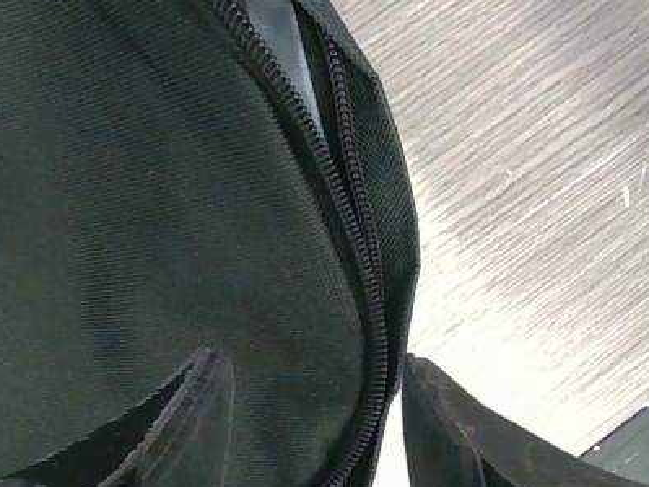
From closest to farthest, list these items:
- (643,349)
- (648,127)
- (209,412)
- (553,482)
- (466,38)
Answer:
(553,482) < (209,412) < (466,38) < (648,127) < (643,349)

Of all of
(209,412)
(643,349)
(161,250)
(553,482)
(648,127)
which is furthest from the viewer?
(643,349)

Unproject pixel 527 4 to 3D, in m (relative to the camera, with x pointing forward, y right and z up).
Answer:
(0.216, 0.067, 0.079)

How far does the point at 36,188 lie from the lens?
161 millimetres

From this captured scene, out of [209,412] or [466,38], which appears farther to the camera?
[466,38]

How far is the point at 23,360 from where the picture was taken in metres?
0.170

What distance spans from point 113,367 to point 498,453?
0.121 metres

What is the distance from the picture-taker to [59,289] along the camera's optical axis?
0.167m

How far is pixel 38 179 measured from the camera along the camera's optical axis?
161 millimetres

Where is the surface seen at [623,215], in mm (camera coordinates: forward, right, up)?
(249, 117, 11)

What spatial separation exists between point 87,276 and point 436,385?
98 mm

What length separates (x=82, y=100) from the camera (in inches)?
6.21

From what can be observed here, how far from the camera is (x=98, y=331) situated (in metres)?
0.171

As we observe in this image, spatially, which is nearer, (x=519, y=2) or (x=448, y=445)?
(x=448, y=445)

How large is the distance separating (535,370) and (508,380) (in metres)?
0.013

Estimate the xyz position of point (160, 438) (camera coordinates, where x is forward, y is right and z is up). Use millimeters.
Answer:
(91, -24, -28)

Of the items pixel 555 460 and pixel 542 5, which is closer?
pixel 555 460

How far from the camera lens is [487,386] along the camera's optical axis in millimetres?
251

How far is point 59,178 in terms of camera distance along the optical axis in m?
0.161

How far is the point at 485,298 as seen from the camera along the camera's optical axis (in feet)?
0.788

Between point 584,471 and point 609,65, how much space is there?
190 mm
